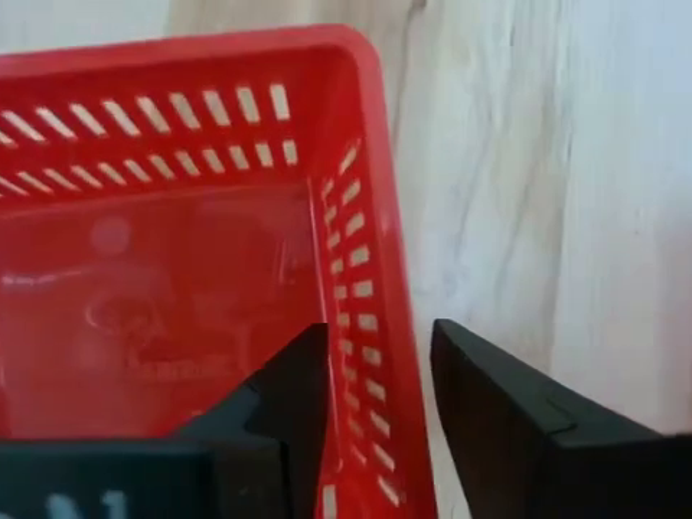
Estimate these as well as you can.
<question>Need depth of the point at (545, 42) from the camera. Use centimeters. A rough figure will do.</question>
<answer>About 15 cm.</answer>
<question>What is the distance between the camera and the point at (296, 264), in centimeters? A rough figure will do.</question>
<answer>I'd estimate 14 cm.</answer>
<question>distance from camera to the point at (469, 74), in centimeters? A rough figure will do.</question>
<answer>About 15 cm.</answer>
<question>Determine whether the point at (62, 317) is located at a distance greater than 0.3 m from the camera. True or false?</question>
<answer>false</answer>
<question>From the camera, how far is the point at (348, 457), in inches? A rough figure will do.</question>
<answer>Around 5 in.</answer>
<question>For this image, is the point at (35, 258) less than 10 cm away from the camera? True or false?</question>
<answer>false</answer>
